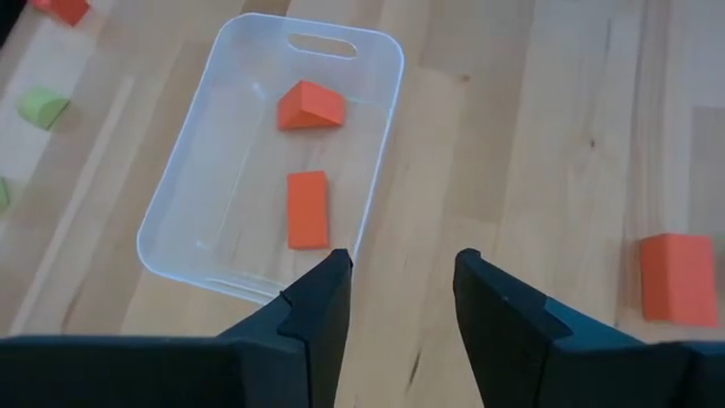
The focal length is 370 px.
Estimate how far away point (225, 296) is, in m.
0.298
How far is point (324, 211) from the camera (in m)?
0.295
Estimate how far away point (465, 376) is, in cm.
27.0
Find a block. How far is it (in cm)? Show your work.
Position in the image: (675, 254)
Edges: (675, 234), (681, 323)
Size in pixels = √((681 - 675)² + (323 - 234)²) = 89 px
Real size ≈ 6.2 cm
Depth = focal length × real size / size in pixels = 370 × 6.2 / 89 = 25.8 cm
